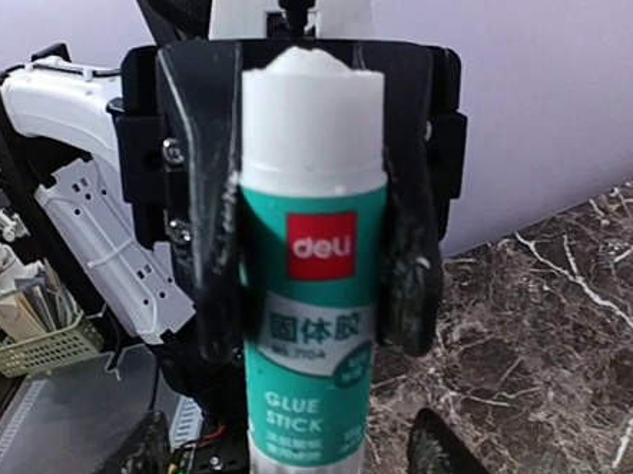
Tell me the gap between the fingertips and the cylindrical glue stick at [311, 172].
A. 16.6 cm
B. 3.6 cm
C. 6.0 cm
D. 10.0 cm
C. 6.0 cm
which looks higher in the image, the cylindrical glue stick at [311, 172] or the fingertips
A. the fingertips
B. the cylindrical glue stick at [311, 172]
B. the cylindrical glue stick at [311, 172]
